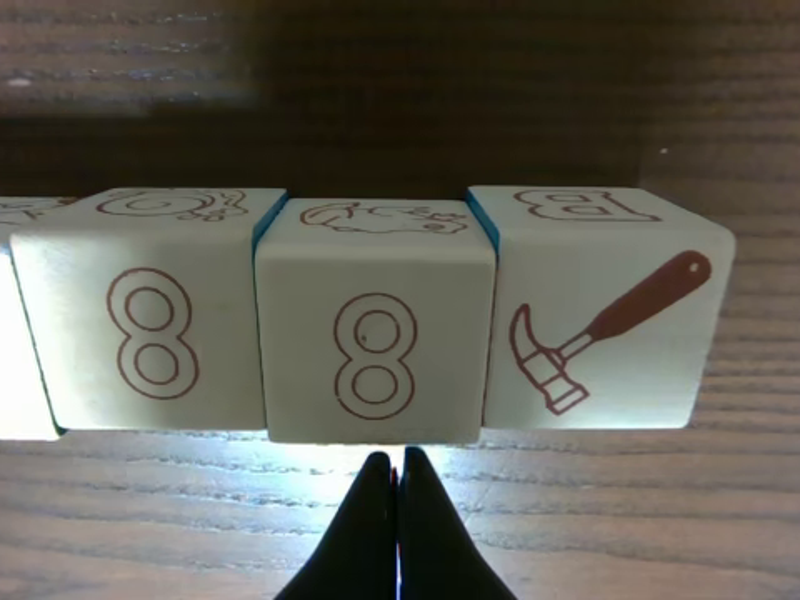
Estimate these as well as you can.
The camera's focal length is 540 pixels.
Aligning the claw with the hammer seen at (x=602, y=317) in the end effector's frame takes 29 mm to the right and 39 mm up.
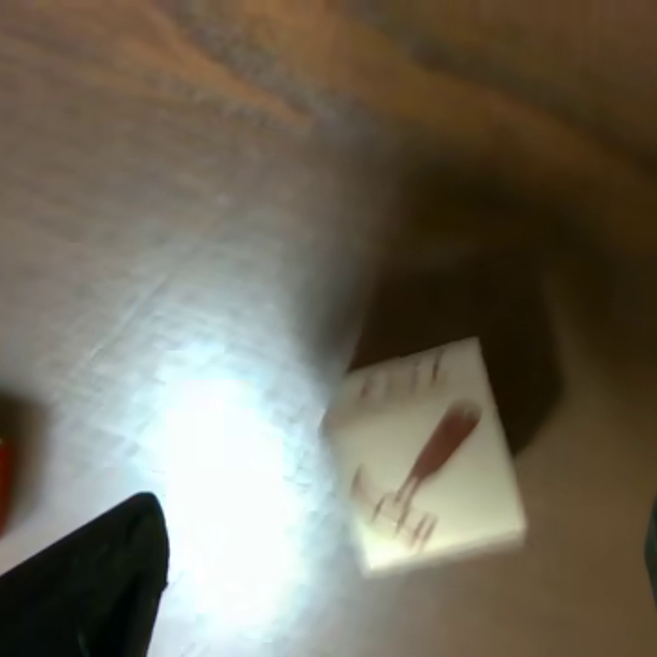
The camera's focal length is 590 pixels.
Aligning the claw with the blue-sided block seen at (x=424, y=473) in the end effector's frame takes 5 mm to the right and 6 mm up.
